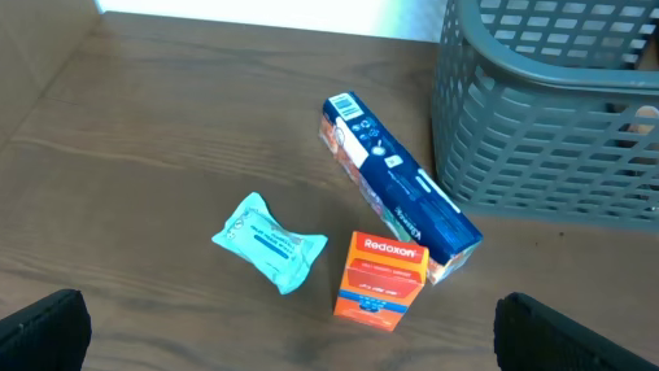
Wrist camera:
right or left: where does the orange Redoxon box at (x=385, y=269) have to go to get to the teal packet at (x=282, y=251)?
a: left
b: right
a
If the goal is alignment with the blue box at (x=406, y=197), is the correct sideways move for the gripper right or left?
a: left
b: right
b
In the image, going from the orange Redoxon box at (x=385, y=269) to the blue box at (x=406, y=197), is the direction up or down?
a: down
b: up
b
